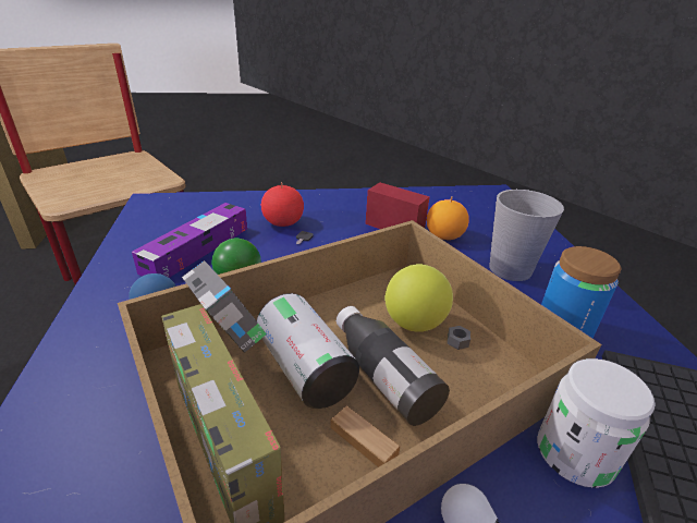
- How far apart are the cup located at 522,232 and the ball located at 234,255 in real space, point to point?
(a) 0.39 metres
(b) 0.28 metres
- (a)
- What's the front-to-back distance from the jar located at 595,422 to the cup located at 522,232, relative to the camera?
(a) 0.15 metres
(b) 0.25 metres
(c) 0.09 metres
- (b)
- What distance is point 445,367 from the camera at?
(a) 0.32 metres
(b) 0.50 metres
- (b)
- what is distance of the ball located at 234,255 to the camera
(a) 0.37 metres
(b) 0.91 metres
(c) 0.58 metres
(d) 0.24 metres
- (c)
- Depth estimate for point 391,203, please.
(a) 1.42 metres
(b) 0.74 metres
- (b)
